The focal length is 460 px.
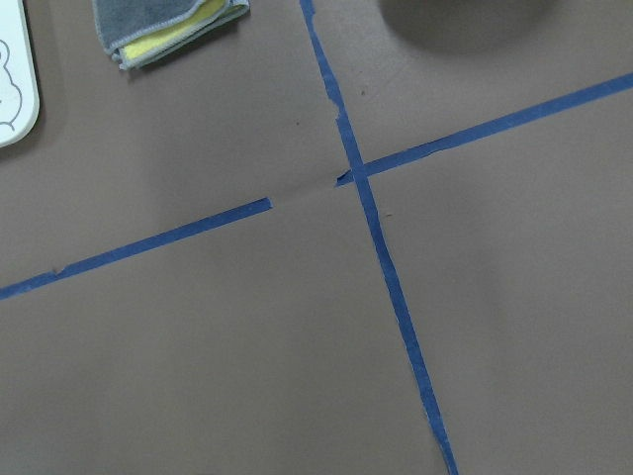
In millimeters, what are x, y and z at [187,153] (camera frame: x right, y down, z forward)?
(-106, -67, 371)

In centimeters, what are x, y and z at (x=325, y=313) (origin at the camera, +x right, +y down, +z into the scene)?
(0.6, 5.8, 34.3)

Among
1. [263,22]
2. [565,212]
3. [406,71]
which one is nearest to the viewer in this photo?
[565,212]

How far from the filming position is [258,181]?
359 mm

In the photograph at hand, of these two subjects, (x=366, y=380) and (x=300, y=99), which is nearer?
(x=366, y=380)

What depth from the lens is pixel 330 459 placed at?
1.099ft

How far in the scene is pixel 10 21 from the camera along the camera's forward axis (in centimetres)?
40.9

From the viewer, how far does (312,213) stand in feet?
1.15

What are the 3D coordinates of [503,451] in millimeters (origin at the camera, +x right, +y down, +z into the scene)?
(128, 149, 314)

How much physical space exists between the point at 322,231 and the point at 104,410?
23.0cm

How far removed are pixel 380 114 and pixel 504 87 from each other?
0.297 ft

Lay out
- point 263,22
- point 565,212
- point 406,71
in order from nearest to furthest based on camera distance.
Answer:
point 565,212, point 406,71, point 263,22

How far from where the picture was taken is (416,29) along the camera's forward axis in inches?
13.56

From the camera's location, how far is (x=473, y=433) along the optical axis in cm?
31.9

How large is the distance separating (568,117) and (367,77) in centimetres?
14.6

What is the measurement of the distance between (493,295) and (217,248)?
0.686 ft

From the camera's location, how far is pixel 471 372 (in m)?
0.32

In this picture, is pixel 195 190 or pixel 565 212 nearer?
pixel 565 212

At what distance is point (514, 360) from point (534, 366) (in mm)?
13

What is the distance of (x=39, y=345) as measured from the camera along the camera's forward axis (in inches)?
15.14

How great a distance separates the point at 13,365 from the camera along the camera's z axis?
0.39 meters

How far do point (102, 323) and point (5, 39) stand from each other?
27.1 centimetres

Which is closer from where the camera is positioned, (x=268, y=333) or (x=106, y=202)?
(x=268, y=333)
